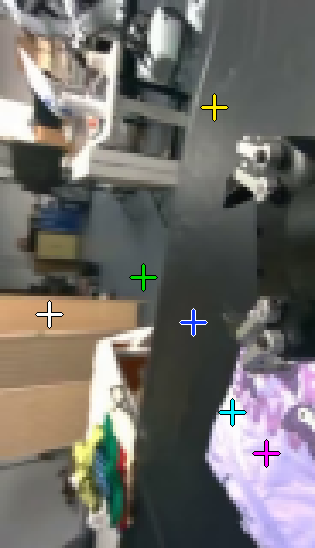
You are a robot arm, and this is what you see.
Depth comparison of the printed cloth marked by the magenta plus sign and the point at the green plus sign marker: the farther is the point at the green plus sign marker.
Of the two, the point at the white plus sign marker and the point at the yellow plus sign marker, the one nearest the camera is the point at the yellow plus sign marker.
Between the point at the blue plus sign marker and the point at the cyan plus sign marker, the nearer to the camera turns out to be the point at the cyan plus sign marker.
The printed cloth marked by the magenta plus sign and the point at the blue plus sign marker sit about 20.0 cm from each other.
